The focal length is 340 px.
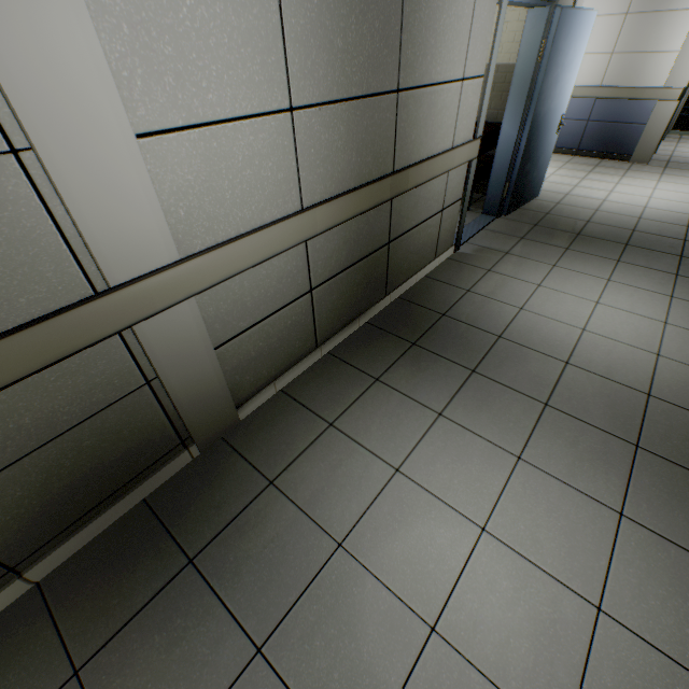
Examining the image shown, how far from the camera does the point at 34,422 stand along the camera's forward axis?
133cm

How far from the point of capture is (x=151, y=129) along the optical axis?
124 cm

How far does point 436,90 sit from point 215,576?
3277 mm

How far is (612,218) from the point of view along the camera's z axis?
457cm

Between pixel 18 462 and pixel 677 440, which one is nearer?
pixel 18 462

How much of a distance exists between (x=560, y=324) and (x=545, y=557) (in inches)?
76.8

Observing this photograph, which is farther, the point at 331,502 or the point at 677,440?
the point at 677,440

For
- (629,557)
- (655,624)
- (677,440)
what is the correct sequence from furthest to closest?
(677,440)
(629,557)
(655,624)

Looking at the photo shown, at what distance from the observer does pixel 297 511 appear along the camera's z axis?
1.79 m

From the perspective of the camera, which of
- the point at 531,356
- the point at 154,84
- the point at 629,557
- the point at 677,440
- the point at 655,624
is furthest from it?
the point at 531,356

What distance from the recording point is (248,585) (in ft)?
5.08

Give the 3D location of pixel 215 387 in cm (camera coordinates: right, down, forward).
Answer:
(-73, 24, 194)

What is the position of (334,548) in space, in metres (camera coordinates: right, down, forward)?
(-0.05, 0.98, 1.65)

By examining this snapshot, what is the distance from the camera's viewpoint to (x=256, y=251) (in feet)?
5.77

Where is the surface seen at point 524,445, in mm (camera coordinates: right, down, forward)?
(1068, 596, 2041)

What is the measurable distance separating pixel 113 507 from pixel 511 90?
5208 mm

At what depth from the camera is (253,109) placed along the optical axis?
1.50 meters

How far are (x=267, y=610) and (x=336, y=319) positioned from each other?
71.4 inches

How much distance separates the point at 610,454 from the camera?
1978mm

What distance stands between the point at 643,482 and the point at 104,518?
2.81 m

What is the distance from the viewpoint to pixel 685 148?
7273 mm

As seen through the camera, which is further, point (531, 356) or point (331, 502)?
point (531, 356)

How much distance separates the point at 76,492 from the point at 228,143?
5.60ft
